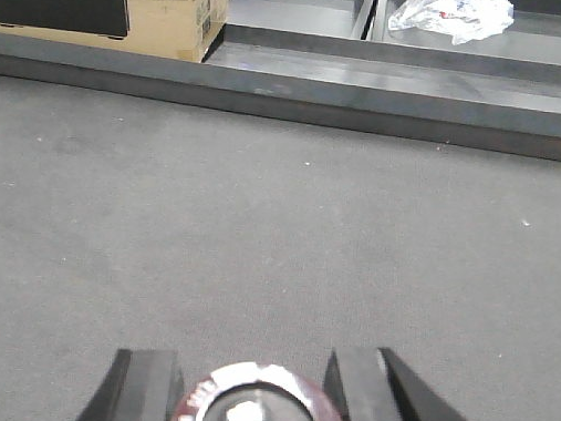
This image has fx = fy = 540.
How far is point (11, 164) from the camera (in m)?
0.77
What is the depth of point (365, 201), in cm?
75.0
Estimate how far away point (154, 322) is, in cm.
57.0
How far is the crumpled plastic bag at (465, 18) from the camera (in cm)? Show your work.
Physical size: about 32.1 cm
Opposite edges: (388, 18), (512, 18)
Size in the image = 512 - 388 = 124 px
Distance from the camera = focal length * physical size / size in the image = 540 * 32.1 / 124 = 139.8 cm
